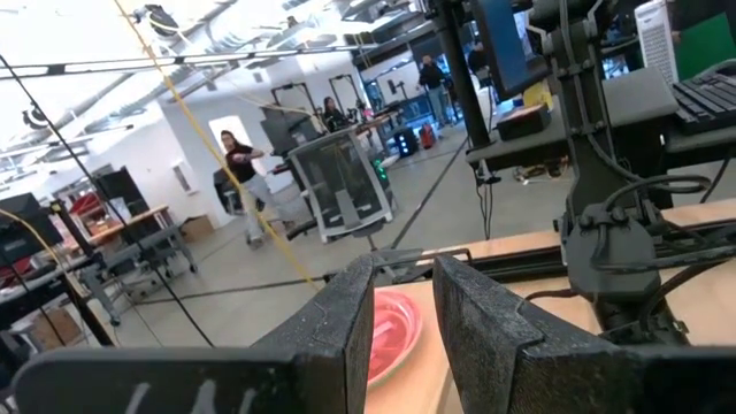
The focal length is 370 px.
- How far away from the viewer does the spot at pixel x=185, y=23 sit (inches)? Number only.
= 167.7
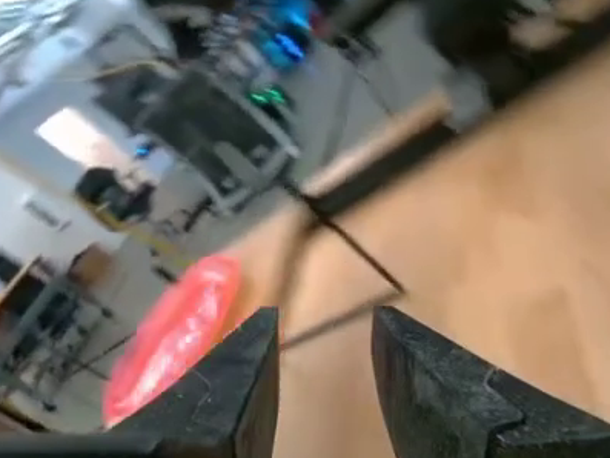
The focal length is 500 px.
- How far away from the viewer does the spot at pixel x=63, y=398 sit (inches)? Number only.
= 159.4
